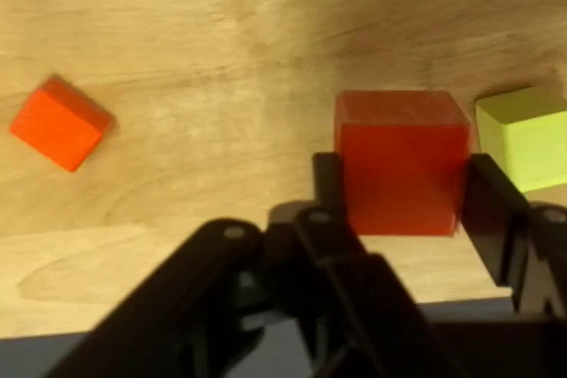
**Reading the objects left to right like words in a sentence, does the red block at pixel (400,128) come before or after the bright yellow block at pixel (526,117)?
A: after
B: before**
B

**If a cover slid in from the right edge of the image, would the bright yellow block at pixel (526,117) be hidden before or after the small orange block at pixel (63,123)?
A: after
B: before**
B

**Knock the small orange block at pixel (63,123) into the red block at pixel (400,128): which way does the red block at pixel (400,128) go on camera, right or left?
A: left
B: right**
B

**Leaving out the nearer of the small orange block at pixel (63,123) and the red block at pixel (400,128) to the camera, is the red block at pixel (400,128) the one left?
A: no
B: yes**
A

